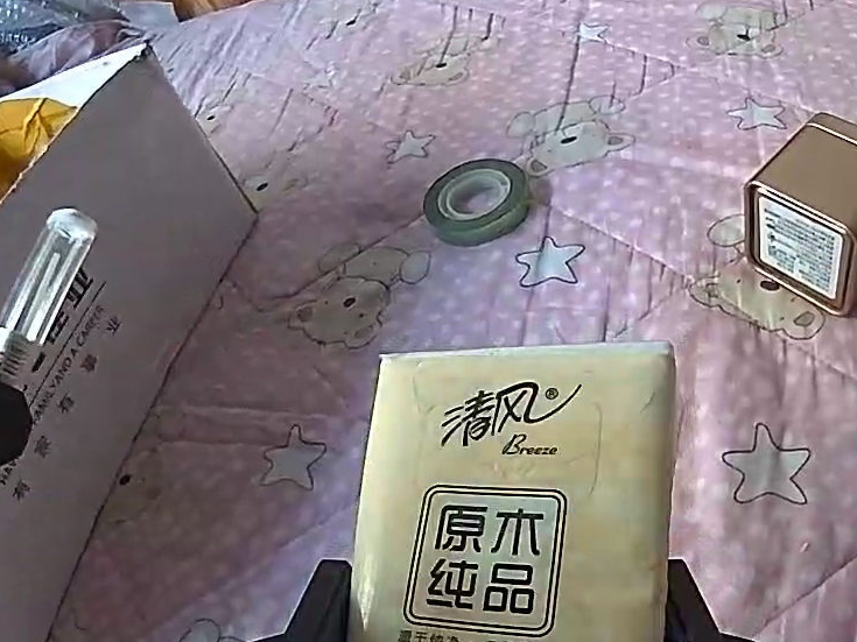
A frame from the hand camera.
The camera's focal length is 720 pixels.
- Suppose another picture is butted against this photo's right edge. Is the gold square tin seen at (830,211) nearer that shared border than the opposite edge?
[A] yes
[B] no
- [A]
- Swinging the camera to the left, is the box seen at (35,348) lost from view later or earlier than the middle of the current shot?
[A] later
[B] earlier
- [A]
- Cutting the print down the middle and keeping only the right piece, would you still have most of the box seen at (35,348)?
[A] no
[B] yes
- [A]
